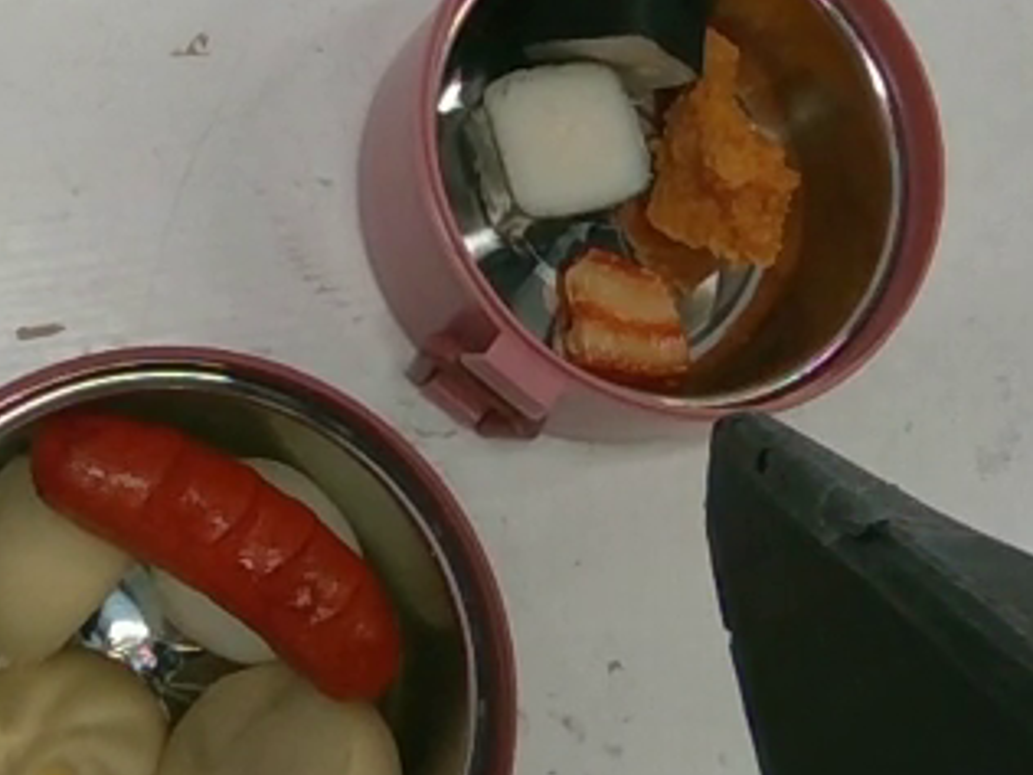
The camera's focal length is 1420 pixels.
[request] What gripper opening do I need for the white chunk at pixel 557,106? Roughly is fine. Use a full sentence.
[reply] To grasp the white chunk at pixel 557,106, the gripper must open about 4 cm.
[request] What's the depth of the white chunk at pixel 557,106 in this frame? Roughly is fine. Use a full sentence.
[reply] From where the picture was taken, the white chunk at pixel 557,106 is about 39 cm away.
